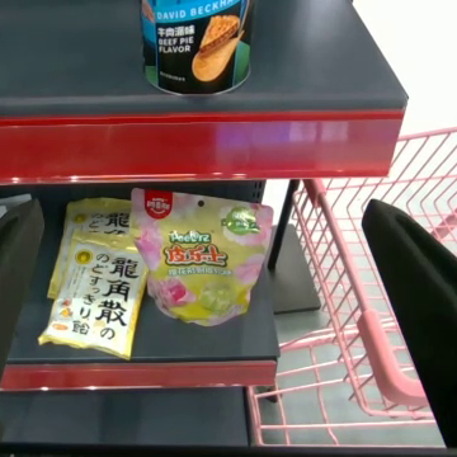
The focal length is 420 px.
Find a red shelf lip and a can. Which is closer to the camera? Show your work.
Red shelf lip: pixel (61, 376), depth ≈ 59.3 cm
Can: pixel (197, 31), depth ≈ 22.1 cm
Compare the depths: 22.1 < 59.3
Answer: can
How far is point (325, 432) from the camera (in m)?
0.961
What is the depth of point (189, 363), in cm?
58.6
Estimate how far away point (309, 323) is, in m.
1.094
